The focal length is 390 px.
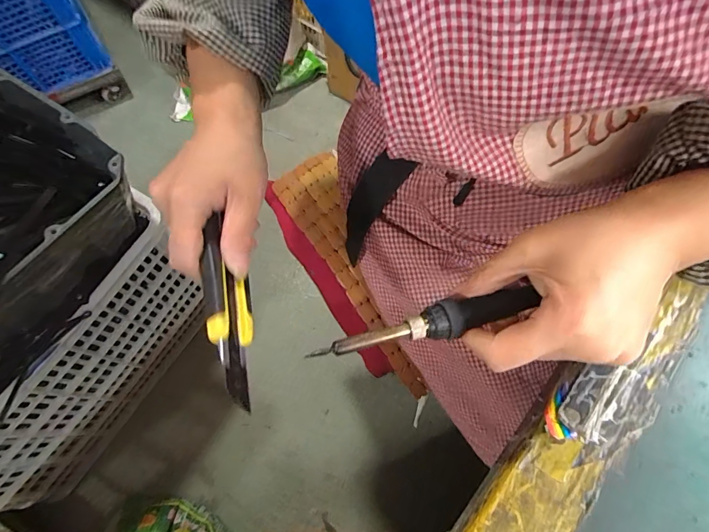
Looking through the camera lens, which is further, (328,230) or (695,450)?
(328,230)

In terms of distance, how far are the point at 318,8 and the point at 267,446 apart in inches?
34.37

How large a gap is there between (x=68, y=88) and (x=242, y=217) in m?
1.24

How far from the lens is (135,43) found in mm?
1564

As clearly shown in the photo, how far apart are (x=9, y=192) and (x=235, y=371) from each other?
1.806 ft

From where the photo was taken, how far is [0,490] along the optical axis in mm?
624

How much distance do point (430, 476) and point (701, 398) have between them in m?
0.75

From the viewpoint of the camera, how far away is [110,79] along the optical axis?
125.7cm

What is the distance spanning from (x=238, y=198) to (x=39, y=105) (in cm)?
74.0

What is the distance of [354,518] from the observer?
0.82 m

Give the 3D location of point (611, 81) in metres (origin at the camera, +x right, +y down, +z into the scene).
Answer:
(0.118, -0.084, 0.179)

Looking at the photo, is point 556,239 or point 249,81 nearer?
point 556,239

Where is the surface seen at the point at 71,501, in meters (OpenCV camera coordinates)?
(-0.564, 0.469, 0.780)

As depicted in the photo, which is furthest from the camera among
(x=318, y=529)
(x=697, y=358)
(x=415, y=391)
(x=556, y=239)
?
(x=318, y=529)

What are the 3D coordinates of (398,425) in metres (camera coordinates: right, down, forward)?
(0.102, 0.368, 0.904)

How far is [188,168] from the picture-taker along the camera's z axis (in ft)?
0.83

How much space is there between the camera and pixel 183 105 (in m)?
1.27

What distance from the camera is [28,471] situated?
0.66 metres

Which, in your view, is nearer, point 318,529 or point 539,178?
point 539,178

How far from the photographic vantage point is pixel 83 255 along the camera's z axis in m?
0.57

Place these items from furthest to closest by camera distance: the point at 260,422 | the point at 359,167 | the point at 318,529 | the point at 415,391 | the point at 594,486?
1. the point at 260,422
2. the point at 318,529
3. the point at 415,391
4. the point at 359,167
5. the point at 594,486

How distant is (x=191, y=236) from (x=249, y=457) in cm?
76.8

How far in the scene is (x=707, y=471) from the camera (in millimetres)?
235
